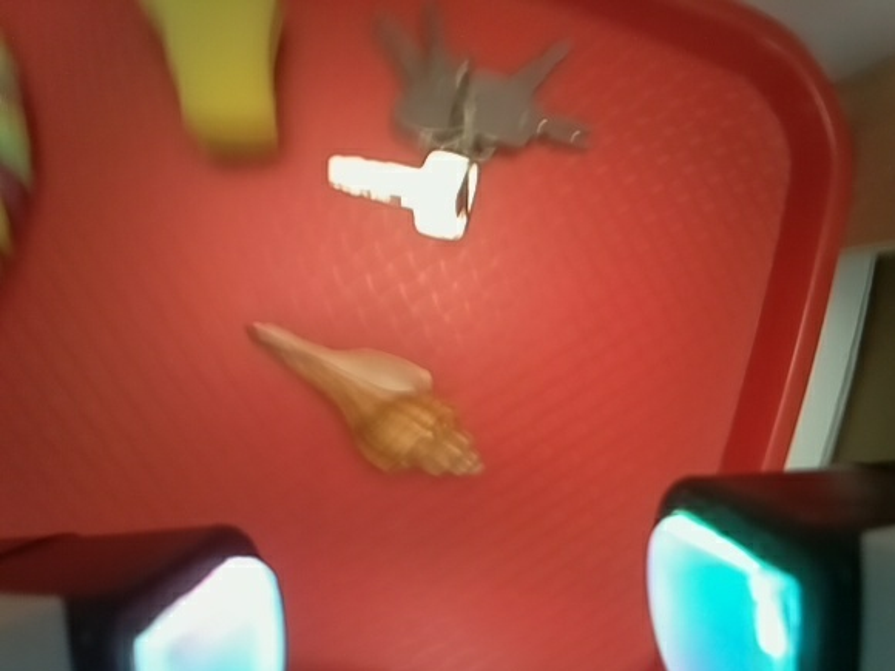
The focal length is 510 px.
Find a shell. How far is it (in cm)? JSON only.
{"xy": [403, 428], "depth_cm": 14.8}
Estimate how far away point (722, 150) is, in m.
0.194
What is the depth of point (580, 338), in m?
0.190
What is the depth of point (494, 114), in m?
0.170
